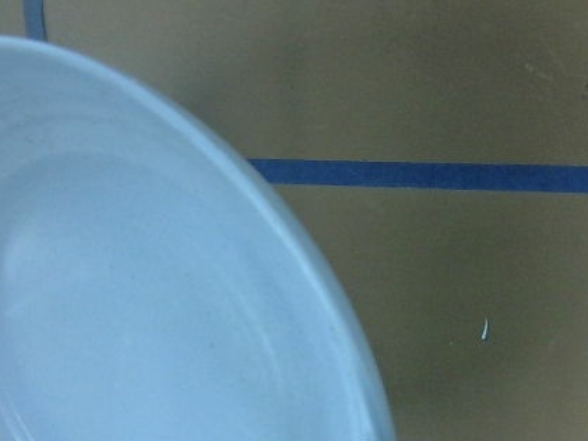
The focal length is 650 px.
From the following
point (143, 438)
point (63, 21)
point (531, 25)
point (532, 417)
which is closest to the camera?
point (143, 438)

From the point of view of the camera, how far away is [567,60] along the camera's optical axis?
0.227m

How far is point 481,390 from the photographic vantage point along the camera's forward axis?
25.5 centimetres

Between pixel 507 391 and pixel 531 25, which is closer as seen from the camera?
pixel 531 25

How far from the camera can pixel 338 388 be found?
0.156 metres

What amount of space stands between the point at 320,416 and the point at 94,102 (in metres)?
0.094

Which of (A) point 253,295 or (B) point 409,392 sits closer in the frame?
(A) point 253,295

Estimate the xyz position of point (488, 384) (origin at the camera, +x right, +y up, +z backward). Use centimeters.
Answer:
(7.8, -6.6, -25.4)

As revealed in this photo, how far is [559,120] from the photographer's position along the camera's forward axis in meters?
0.231

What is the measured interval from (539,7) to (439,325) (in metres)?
0.124

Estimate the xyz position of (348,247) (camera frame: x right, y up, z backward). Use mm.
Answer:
(22, -11, -261)

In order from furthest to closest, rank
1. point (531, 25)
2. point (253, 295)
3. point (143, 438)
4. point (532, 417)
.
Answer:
point (532, 417) → point (531, 25) → point (143, 438) → point (253, 295)

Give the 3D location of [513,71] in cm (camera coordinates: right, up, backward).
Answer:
(7.9, 5.4, -23.3)

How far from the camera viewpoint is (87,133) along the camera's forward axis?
16.6 centimetres

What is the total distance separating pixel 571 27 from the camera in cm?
22.5

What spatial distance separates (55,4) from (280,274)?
0.186 metres

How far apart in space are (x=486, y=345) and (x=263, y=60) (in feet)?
0.468

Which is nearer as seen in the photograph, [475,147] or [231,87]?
[475,147]

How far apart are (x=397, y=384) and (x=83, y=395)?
0.127 m

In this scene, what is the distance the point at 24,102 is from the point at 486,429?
0.675 feet

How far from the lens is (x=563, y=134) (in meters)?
0.232

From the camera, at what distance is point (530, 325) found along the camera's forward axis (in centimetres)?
24.6

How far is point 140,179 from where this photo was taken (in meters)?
0.165
